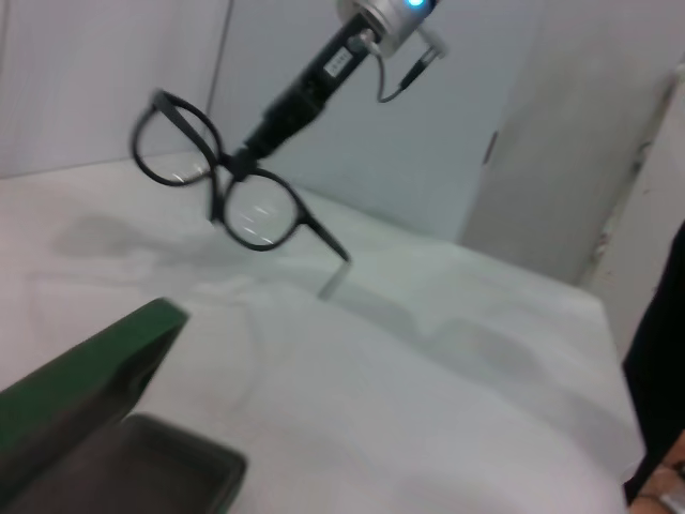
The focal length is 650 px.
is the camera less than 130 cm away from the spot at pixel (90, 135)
Yes.

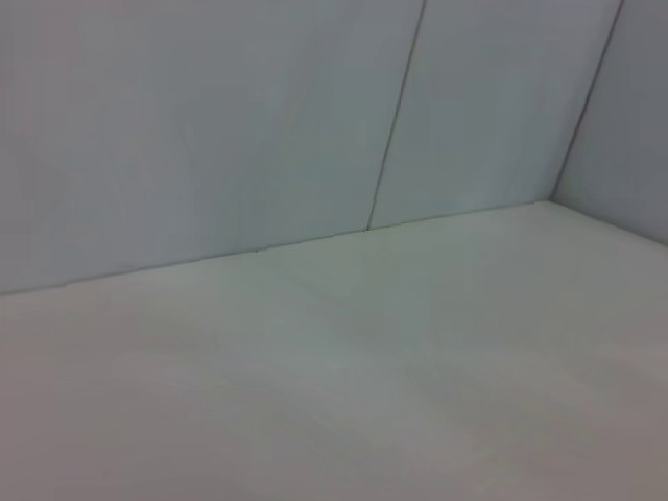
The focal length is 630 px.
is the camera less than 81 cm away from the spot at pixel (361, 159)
Yes.

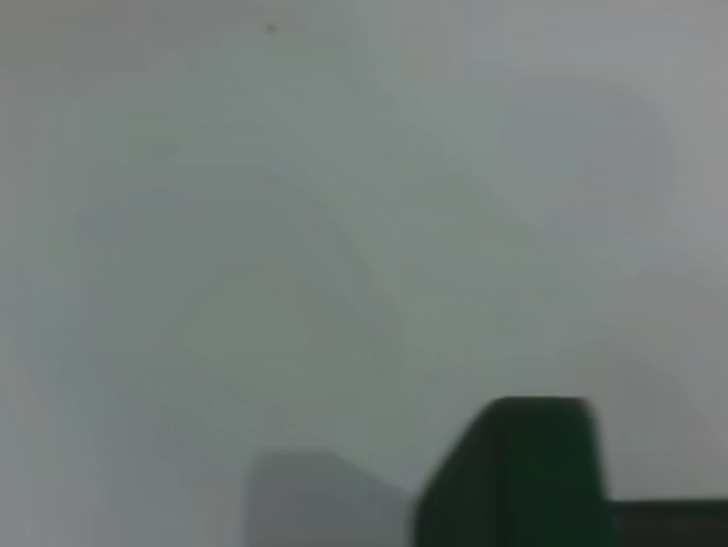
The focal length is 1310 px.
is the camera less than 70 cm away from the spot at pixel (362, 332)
Yes.

